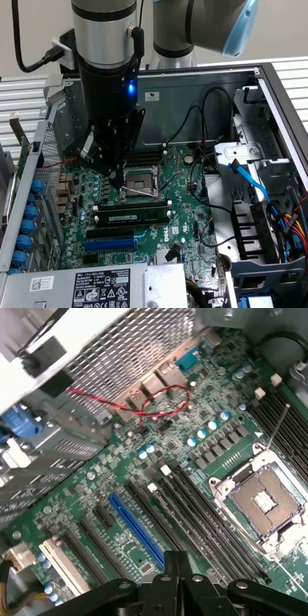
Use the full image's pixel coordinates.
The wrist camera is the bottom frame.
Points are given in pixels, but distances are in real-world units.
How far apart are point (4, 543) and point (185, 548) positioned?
18.9cm

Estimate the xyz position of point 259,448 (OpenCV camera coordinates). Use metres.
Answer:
(0.106, -0.014, 0.253)

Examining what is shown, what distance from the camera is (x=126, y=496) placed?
26.0 centimetres

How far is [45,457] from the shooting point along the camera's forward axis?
179mm

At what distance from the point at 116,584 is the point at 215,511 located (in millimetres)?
169

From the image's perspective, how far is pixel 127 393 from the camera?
0.234m

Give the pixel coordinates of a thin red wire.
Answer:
[157, 404]

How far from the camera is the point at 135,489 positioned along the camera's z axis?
9.80 inches

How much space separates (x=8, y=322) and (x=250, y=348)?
0.872 feet

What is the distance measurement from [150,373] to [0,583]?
0.214 meters

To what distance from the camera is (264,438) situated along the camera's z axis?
0.831 feet

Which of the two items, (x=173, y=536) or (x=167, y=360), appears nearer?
(x=167, y=360)

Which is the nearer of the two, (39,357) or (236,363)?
(39,357)

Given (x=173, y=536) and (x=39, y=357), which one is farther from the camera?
(x=173, y=536)

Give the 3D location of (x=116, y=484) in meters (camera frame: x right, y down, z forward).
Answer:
(-0.038, 0.023, 0.261)

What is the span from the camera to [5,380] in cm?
11.0

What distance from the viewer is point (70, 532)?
0.259m

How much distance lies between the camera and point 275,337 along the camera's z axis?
21.3 centimetres
